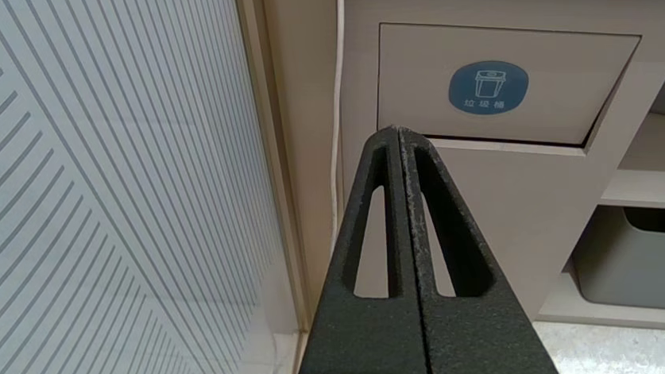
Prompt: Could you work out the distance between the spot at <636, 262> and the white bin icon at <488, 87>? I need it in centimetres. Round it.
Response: I'd say 57 centimetres.

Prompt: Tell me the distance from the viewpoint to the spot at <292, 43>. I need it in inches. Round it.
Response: That's 23 inches.

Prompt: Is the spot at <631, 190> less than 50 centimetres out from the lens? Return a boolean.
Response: false

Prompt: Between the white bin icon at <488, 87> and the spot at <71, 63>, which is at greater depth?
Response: The white bin icon at <488, 87> is further away.

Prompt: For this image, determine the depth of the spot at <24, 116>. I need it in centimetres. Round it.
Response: Depth: 22 centimetres.

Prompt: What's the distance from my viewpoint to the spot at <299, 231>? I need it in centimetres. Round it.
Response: Depth: 87 centimetres.

